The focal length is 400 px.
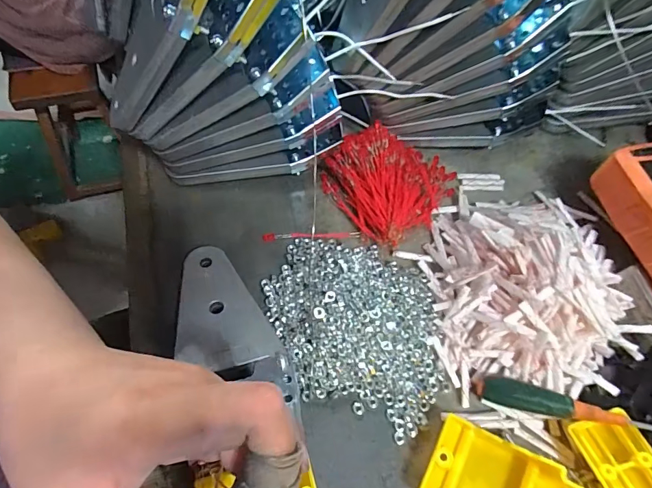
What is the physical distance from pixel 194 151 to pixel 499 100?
0.759ft

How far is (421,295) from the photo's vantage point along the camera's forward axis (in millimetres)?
279

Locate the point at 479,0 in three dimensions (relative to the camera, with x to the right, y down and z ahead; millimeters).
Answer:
(85, -136, 235)

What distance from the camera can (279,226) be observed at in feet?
1.024

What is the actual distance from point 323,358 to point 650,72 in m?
0.342

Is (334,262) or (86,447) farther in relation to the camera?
(334,262)

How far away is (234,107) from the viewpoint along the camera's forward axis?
10.04 inches

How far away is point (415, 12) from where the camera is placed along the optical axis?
0.783 ft

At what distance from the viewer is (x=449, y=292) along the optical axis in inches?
10.95

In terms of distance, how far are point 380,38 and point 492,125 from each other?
13.4cm

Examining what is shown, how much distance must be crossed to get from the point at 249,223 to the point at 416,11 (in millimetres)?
177

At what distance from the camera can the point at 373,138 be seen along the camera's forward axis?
1.020ft

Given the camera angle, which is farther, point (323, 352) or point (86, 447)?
point (323, 352)

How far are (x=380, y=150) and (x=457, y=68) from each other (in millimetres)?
73

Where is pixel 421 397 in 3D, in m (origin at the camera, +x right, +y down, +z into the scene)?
(0.060, 0.097, 0.252)

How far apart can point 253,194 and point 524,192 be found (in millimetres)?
226

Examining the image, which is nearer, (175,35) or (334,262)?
(175,35)

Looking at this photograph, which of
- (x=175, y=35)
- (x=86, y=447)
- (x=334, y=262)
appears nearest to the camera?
(x=86, y=447)

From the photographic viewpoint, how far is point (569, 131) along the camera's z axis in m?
0.373

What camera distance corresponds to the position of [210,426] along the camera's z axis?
128 millimetres

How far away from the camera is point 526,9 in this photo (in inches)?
9.66

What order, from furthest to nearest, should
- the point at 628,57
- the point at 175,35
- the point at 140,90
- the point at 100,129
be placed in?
the point at 100,129 → the point at 628,57 → the point at 140,90 → the point at 175,35

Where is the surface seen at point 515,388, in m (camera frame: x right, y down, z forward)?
(0.115, 0.088, 0.246)
